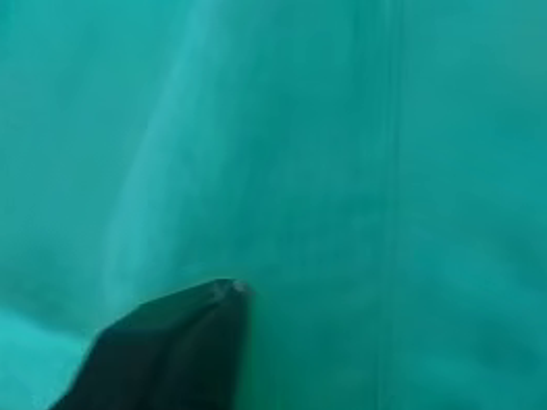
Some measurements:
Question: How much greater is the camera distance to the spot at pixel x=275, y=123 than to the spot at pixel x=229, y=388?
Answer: 2.1 cm.

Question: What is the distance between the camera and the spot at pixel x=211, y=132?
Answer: 11.3 cm.

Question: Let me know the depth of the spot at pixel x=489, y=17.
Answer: 10.2 cm.

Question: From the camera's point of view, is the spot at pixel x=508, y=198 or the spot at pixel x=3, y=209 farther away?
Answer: The spot at pixel x=3, y=209.

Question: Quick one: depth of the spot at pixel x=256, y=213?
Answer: 10.8 cm.

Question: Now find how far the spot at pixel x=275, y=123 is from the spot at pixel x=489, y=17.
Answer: 3.1 cm.

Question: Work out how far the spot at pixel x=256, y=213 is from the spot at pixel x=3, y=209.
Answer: 5.4 cm.

